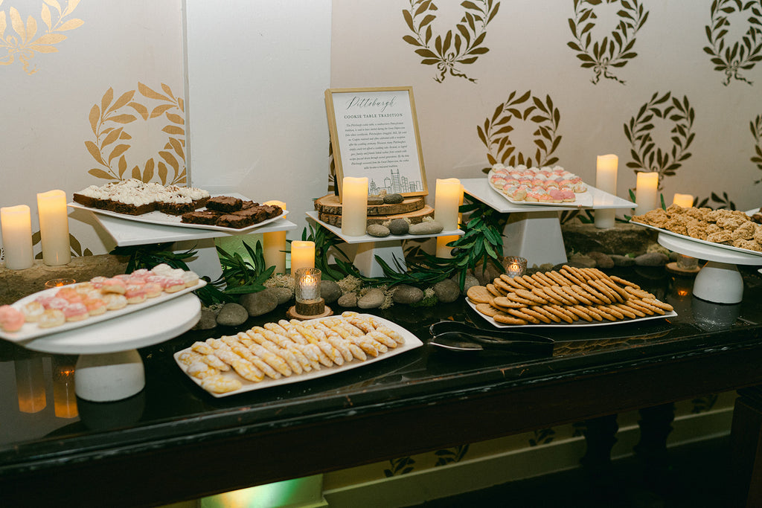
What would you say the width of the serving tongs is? 0.03 m
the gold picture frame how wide 0.19 m
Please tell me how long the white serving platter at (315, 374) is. 0.36 m
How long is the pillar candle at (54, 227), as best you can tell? 0.13 m
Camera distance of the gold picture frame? 1.82 m
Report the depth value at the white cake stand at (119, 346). 1.27 m
